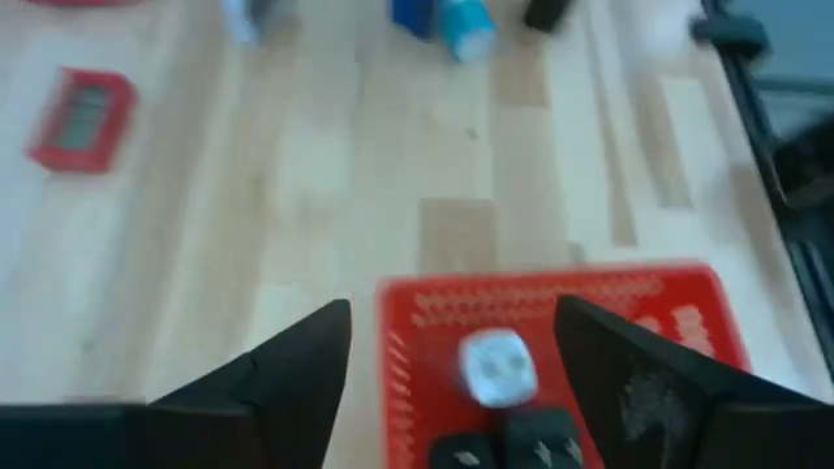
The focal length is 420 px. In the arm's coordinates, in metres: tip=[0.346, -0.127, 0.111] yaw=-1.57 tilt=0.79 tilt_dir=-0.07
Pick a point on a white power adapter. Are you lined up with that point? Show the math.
White power adapter: at (497, 360)
Going straight down, the gripper lands at: (424, 374)
Gap right in the picture ≈ 0.029 m
Gap up in the picture ≈ 0.002 m
Picture right, in the arm's axes = (cos(yaw), sin(yaw)) = (cos(-1.57), sin(-1.57)) = (0.001, -1.000)
Picture up, in the arm's axes = (-sin(yaw), cos(yaw)) = (1.000, 0.001)
Move = gap right × picture right + gap up × picture up = 0.029 × (0.001, -1.000) + 0.002 × (1.000, 0.001) = (0.002, -0.029) m
New position = tip + move = (0.346, -0.127) + (0.002, -0.029) = (0.348, -0.156) m
Distance to move = √(0.002² + (-0.029)²) = 0.029 m
Lined up (within 0.02 m)? 0.029 ≥ 0.02, so no
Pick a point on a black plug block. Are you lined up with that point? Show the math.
Black plug block: at (540, 430)
Going straight down, the gripper lands at: (424, 374)
Gap right in the picture ≈ 0.045 m
Gap up in the picture ≈ -0.027 m
Picture right, in the arm's axes = (cos(yaw), sin(yaw)) = (cos(-1.57), sin(-1.57)) = (0.001, -1.000)
Picture up, in the arm's axes = (-sin(yaw), cos(yaw)) = (1.000, 0.001)
Move = gap right × picture right + gap up × picture up = 0.045 × (0.001, -1.000) + (-0.027) × (1.000, 0.001) = (-0.027, -0.045) m
New position = tip + move = (0.346, -0.127) + (-0.027, -0.045) = (0.319, -0.172) m
Distance to move = √((-0.027)² + (-0.045)²) = 0.052 m
Lined up (within 0.02 m)? 0.052 ≥ 0.02, so no
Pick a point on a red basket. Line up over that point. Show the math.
Red basket: at (667, 298)
Going straight down, the gripper lands at: (424, 374)
Gap right in the picture ≈ 0.117 m
Gap up in the picture ≈ 0.032 m
Picture right, in the arm's axes = (cos(yaw), sin(yaw)) = (cos(-1.57), sin(-1.57)) = (0.001, -1.000)
Picture up, in the arm's axes = (-sin(yaw), cos(yaw)) = (1.000, 0.001)
Move = gap right × picture right + gap up × picture up = 0.117 × (0.001, -1.000) + 0.032 × (1.000, 0.001) = (0.032, -0.117) m
New position = tip + move = (0.346, -0.127) + (0.032, -0.117) = (0.378, -0.244) m
Distance to move = √(0.032² + (-0.117)²) = 0.121 m
Already lined up (within 0.02 m)? 0.121 ≥ 0.02, so no
